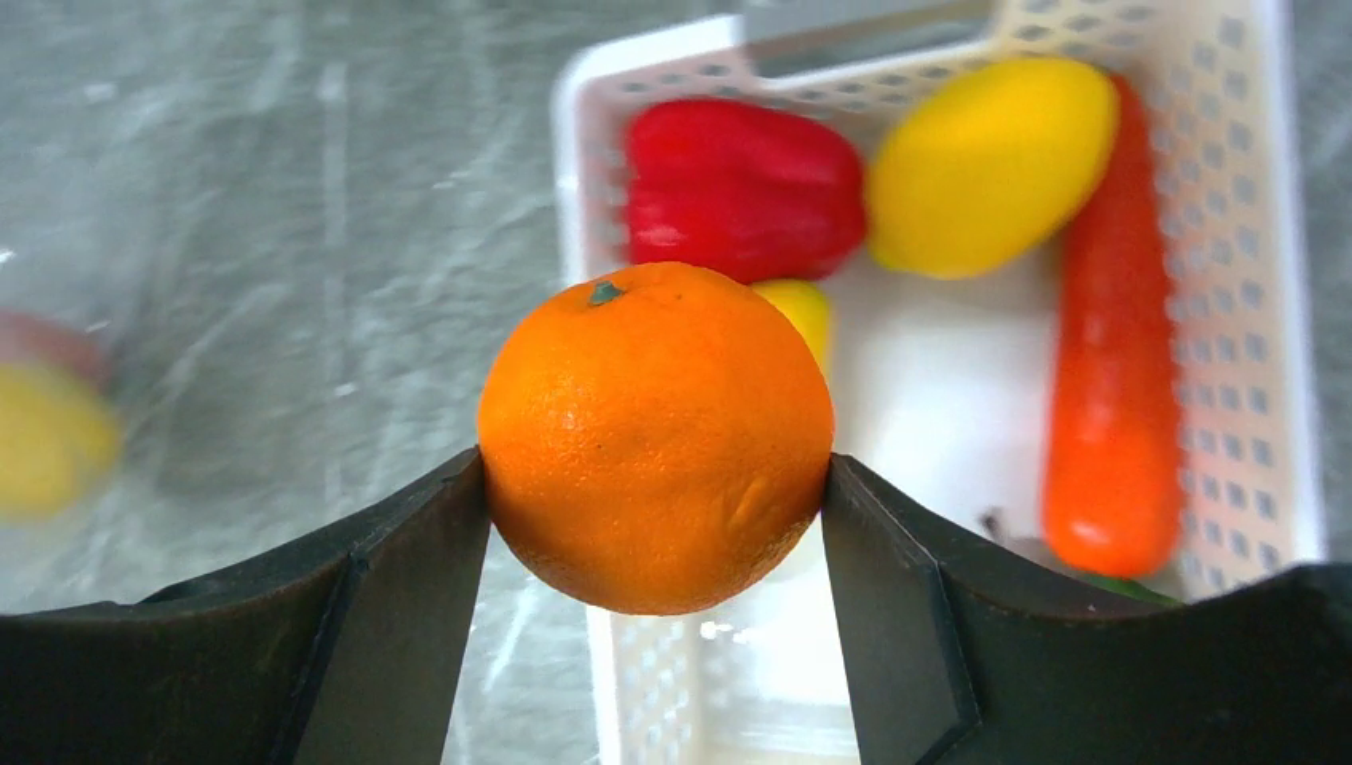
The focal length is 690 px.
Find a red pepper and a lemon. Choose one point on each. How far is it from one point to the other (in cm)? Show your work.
Red pepper: pixel (743, 207), depth ≈ 24.2 cm
Lemon: pixel (987, 166), depth ≈ 22.0 cm
Difference in the image plane ≈ 7.7 cm
Depth difference = 24.2 - 22.0 = 2.2 cm
Distance = √(difference in the image plane² + depth difference²) = √(7.7² + 2.2²) = 8.0 cm
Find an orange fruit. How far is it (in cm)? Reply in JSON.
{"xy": [659, 421], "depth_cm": 11.8}
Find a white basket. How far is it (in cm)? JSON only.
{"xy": [719, 684], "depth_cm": 31.1}
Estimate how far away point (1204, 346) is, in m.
0.219
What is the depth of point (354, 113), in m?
0.365
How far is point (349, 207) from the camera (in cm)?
36.7
